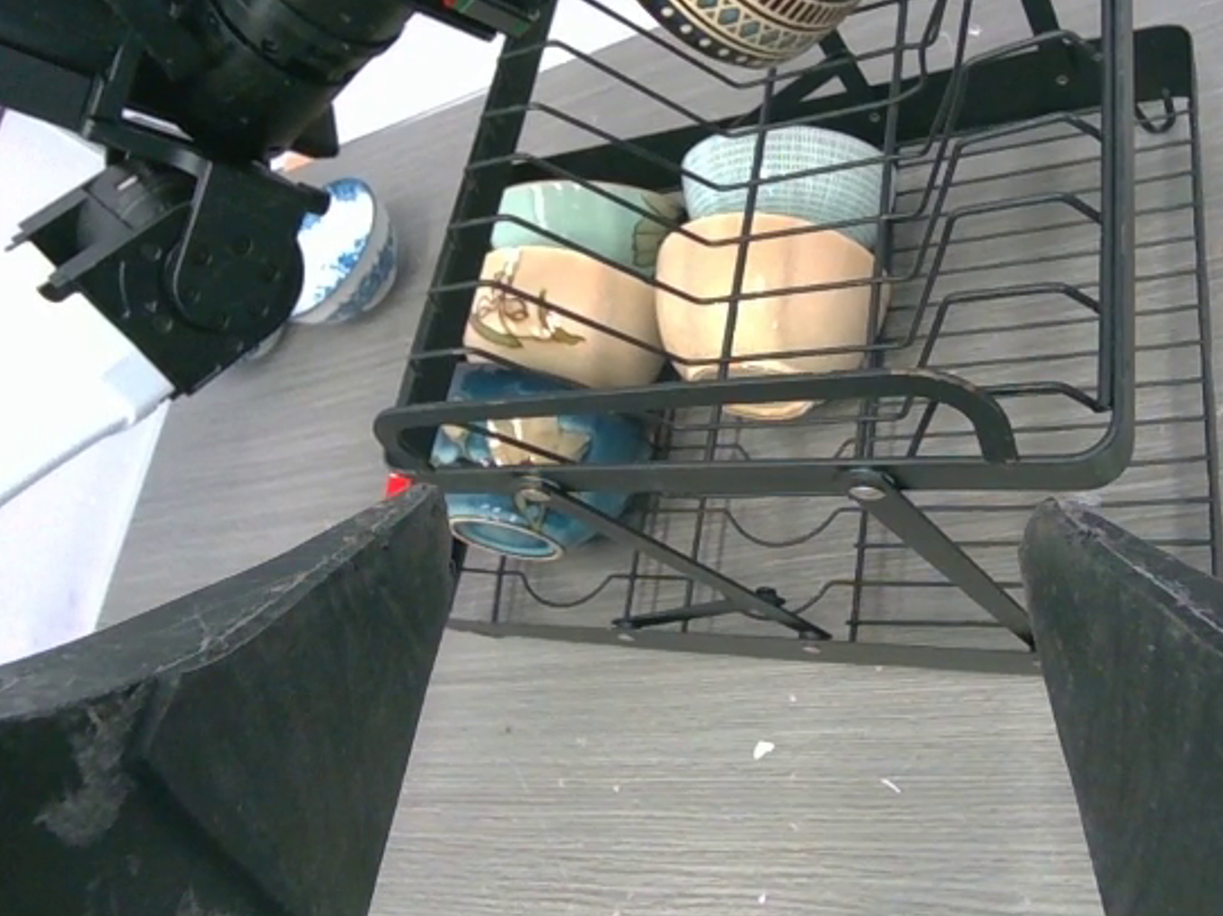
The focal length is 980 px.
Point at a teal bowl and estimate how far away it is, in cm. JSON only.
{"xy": [822, 168], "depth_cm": 45.2}
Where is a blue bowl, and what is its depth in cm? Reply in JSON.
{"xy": [529, 533], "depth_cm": 48.1}
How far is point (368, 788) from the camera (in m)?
0.12
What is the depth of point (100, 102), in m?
0.30
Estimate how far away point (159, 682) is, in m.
0.08
